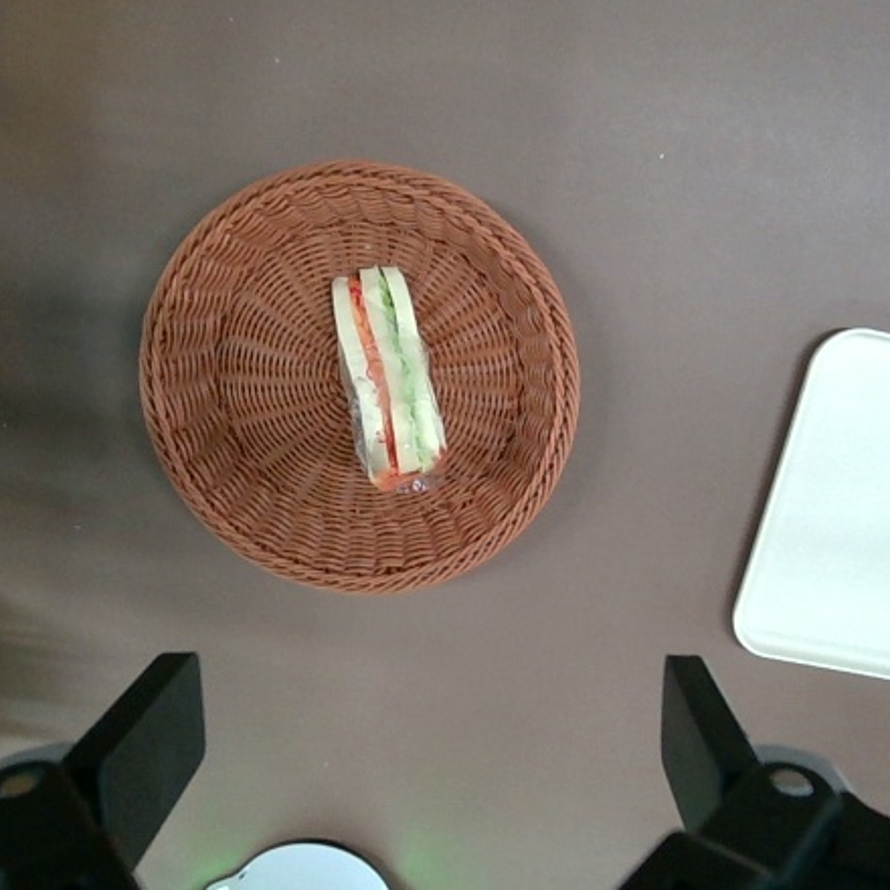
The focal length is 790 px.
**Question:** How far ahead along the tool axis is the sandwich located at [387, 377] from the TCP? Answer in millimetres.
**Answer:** approx. 327 millimetres

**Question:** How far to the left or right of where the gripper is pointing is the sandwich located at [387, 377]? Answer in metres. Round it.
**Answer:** left by 0.05 metres

